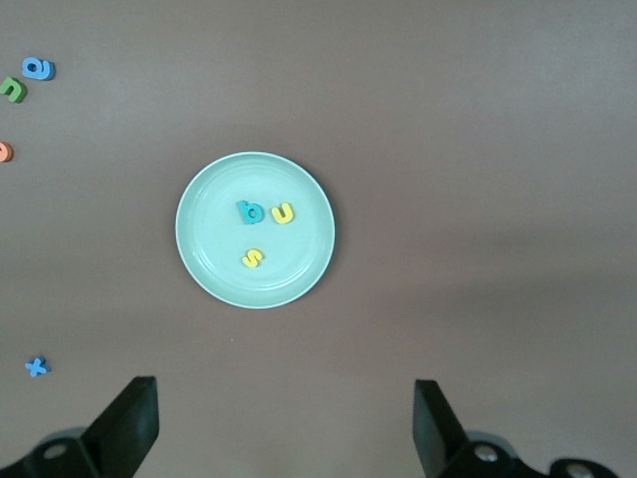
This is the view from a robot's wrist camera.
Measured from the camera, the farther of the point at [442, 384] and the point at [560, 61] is the point at [442, 384].
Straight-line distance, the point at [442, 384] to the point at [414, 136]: 34.1cm.
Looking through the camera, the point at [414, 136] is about 53.6cm away.
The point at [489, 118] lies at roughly 53.0cm from the camera.
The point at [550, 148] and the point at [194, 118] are 44.3cm apart.
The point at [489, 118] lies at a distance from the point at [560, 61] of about 10.5cm.
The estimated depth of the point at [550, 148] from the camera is 53.6cm.
